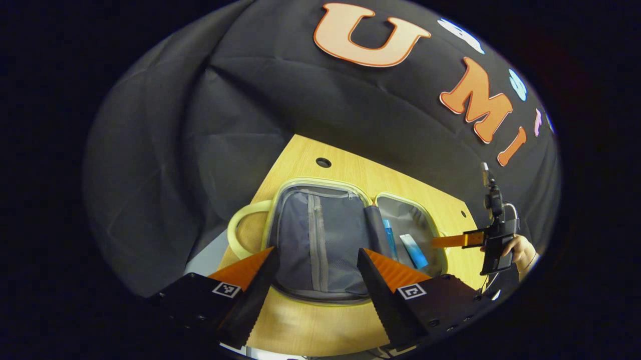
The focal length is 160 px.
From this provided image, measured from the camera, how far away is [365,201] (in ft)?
1.294

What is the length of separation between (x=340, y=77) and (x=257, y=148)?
0.483m

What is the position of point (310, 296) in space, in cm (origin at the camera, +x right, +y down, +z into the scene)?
(-1.5, 20.9, 19.9)

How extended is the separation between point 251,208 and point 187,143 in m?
0.501

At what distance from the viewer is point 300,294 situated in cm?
19.9

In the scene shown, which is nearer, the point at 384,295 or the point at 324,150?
the point at 384,295

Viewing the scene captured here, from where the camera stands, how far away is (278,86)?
449 mm

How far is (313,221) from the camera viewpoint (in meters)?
0.329

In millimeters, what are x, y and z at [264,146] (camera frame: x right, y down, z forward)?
(-252, -189, 674)

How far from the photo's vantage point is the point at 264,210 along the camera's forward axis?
32.0cm

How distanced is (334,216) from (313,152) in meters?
0.347

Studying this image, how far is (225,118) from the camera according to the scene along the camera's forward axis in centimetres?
51.2

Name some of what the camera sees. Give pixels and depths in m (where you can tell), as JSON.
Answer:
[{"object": "looped handle", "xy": [240, 227], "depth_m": 0.288}, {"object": "open suitcase", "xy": [320, 240], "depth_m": 0.297}, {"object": "white-and-blue tube", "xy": [413, 250]}, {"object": "wooden table", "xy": [310, 320]}, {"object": "blue bottle", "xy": [389, 237]}]

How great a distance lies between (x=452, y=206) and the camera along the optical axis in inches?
26.63

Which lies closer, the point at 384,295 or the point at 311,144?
the point at 384,295

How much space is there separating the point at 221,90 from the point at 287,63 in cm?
28.3

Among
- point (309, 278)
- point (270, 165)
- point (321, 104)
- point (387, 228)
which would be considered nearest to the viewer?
point (309, 278)

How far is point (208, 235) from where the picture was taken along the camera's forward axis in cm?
82.5
